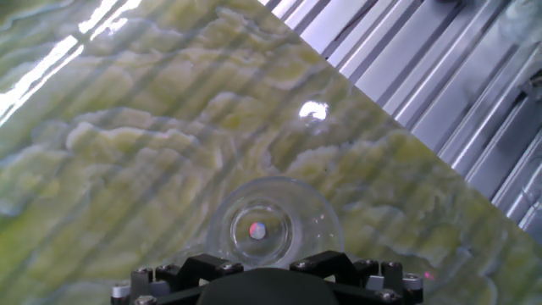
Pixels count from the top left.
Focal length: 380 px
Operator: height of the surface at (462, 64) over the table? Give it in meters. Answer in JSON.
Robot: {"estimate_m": 0.000}
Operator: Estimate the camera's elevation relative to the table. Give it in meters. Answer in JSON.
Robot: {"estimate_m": 0.384}
